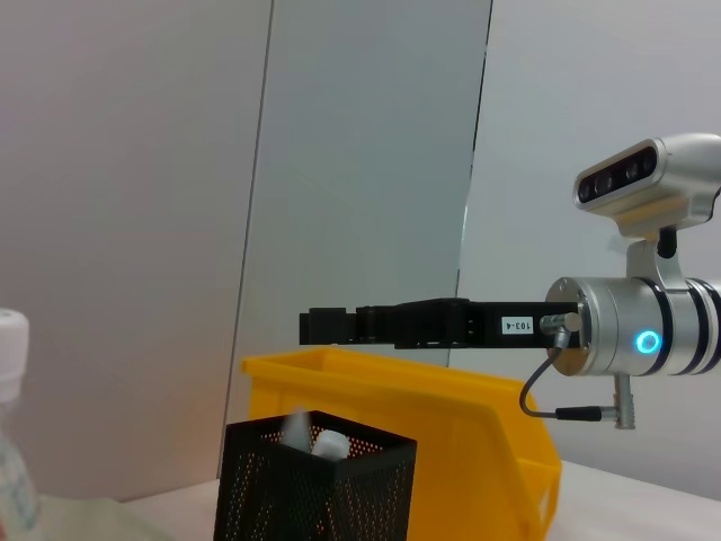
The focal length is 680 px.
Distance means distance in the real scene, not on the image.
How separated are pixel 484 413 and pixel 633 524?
0.940ft

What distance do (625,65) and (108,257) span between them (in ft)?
2.245

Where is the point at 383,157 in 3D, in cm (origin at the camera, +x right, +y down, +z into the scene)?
(3.4, -13.0, 77.1)

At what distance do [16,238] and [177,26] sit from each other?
0.202 m

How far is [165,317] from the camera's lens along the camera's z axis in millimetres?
538

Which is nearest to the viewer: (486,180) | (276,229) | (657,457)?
(276,229)

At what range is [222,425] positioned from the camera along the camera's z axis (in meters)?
0.601

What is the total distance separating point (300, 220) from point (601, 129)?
0.444 m

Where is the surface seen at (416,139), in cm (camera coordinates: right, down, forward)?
(7.6, -16.1, 82.4)

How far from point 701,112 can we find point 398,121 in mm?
367

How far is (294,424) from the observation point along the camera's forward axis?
386mm

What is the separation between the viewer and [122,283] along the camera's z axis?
504 millimetres

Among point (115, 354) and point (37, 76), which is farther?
point (115, 354)

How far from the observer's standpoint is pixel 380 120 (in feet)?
2.486

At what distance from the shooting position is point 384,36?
752mm

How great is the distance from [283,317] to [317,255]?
0.247ft

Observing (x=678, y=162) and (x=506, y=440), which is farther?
(x=506, y=440)

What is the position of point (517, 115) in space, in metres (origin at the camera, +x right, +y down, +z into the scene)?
(0.220, -0.211, 0.924)

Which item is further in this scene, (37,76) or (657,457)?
(657,457)

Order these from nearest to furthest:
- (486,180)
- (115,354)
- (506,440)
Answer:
(506,440), (115,354), (486,180)

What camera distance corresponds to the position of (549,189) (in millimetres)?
902

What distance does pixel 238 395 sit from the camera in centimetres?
61.3

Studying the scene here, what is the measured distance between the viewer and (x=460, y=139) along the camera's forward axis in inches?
36.02
